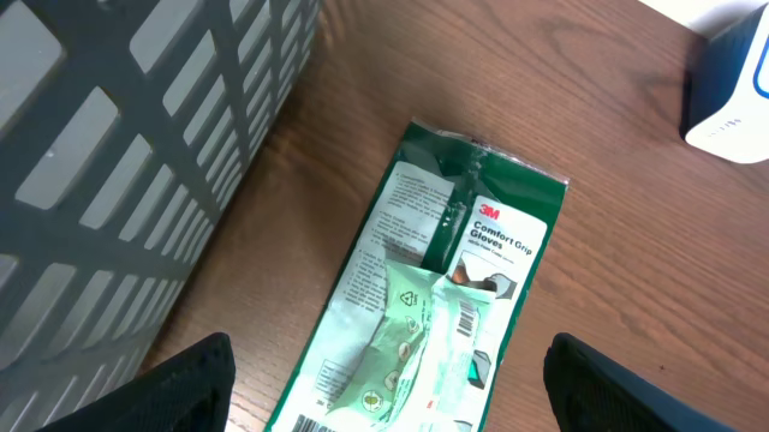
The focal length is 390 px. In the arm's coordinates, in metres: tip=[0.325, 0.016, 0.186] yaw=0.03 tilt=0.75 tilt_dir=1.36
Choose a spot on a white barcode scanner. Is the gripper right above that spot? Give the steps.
White barcode scanner: pixel (727, 132)
Going straight down, the gripper lands at: (326, 333)
Offset right in the picture ≈ 0.361 m
Offset up in the picture ≈ 0.183 m
Picture right, in the arm's axes = (cos(yaw), sin(yaw)) = (cos(0.03), sin(0.03)) = (1.000, 0.030)
Picture up, in the arm's axes = (-sin(yaw), cos(yaw)) = (-0.030, 1.000)
Move = offset right * picture right + offset up * picture up = 0.361 * (1.000, 0.030) + 0.183 * (-0.030, 1.000) = (0.356, 0.194) m
Goal = tip + move = (0.325, 0.016) + (0.356, 0.194) = (0.681, 0.210) m
Distance to move = sqrt(0.356^2 + 0.194^2) = 0.405 m
Lined up (within 0.02 m)? 0.405 >= 0.02, so no
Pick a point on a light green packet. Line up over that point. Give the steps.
Light green packet: pixel (401, 395)
Going straight down, the gripper lands at: (326, 333)
Offset right in the picture ≈ 0.043 m
Offset up in the picture ≈ -0.034 m
Picture right, in the arm's axes = (cos(yaw), sin(yaw)) = (cos(0.03), sin(0.03)) = (1.000, 0.030)
Picture up, in the arm's axes = (-sin(yaw), cos(yaw)) = (-0.030, 1.000)
Move = offset right * picture right + offset up * picture up = 0.043 * (1.000, 0.030) + (-0.034) * (-0.030, 1.000) = (0.044, -0.033) m
Goal = tip + move = (0.325, 0.016) + (0.044, -0.033) = (0.369, -0.017) m
Distance to move = sqrt(0.044^2 + (-0.033)^2) = 0.055 m
Already lined up (within 0.02 m)? 0.055 >= 0.02, so no
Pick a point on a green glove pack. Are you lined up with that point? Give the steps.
Green glove pack: pixel (441, 262)
Going straight down, the gripper lands at: (326, 333)
Offset right in the picture ≈ 0.081 m
Offset up in the picture ≈ 0.052 m
Picture right, in the arm's axes = (cos(yaw), sin(yaw)) = (cos(0.03), sin(0.03)) = (1.000, 0.030)
Picture up, in the arm's axes = (-sin(yaw), cos(yaw)) = (-0.030, 1.000)
Move = offset right * picture right + offset up * picture up = 0.081 * (1.000, 0.030) + 0.052 * (-0.030, 1.000) = (0.079, 0.054) m
Goal = tip + move = (0.325, 0.016) + (0.079, 0.054) = (0.404, 0.070) m
Distance to move = sqrt(0.079^2 + 0.054^2) = 0.096 m
Lined up (within 0.02 m)? 0.096 >= 0.02, so no
